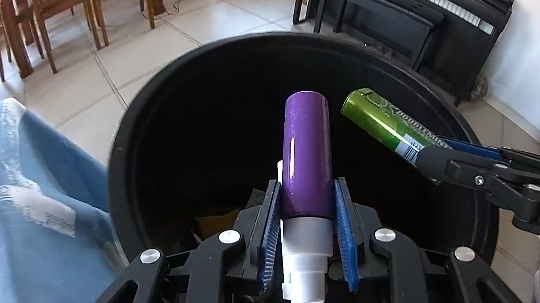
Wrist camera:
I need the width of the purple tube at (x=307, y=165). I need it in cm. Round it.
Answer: 2cm
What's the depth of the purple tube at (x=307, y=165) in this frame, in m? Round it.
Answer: 0.12m or so.
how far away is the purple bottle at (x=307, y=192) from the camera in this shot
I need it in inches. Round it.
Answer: Its depth is about 4in.
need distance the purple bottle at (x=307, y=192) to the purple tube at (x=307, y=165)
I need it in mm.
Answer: ~14mm
